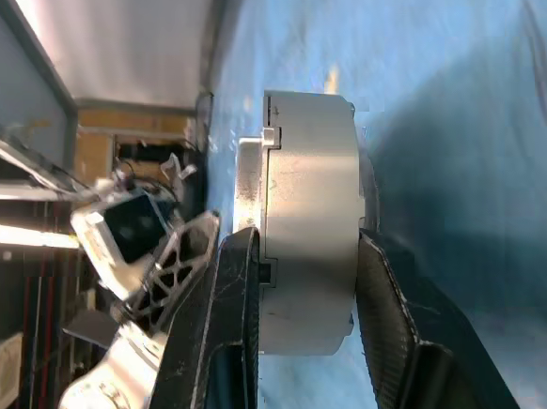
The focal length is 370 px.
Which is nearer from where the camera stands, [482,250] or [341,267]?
[341,267]

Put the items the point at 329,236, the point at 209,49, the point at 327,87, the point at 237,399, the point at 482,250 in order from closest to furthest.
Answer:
the point at 237,399 < the point at 329,236 < the point at 482,250 < the point at 327,87 < the point at 209,49

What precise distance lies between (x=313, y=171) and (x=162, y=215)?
177 mm

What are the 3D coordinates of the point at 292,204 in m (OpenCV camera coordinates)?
(0.005, 0.000, 0.090)

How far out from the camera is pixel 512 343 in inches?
3.99

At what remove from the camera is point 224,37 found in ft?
2.467

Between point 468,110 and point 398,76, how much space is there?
44 millimetres

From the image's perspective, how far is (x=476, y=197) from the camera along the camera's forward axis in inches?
4.48

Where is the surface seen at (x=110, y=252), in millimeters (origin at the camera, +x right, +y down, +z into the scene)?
(-97, 29, 217)

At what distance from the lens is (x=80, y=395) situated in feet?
0.820

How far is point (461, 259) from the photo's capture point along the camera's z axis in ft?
0.390

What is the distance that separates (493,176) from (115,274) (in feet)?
0.656

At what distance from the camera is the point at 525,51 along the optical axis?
101 mm

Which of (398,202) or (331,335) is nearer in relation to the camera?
(331,335)

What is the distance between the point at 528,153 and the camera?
0.099 meters

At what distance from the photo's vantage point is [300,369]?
0.249 m

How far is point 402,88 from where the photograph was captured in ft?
0.499

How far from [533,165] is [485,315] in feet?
0.145

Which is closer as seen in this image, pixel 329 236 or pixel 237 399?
pixel 237 399

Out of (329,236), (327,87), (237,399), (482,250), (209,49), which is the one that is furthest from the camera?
(209,49)

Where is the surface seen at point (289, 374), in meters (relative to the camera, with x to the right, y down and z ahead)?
(0.012, 0.124, 0.269)

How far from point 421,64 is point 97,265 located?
20.1 cm

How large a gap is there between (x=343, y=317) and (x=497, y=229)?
0.170 ft
